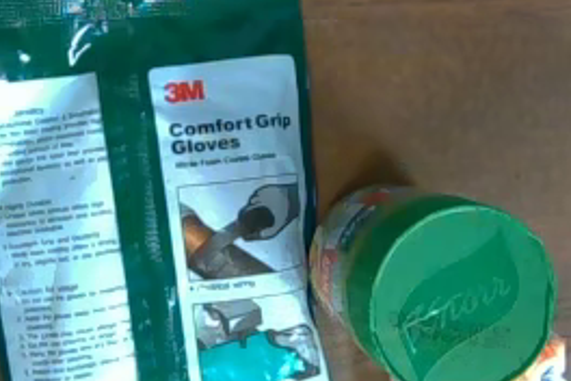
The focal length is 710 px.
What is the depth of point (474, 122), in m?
0.311
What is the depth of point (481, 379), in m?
0.232
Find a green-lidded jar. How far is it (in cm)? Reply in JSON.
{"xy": [433, 276], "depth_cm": 22.5}
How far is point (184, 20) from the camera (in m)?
0.277
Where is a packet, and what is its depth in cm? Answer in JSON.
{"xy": [126, 57], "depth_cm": 27.2}
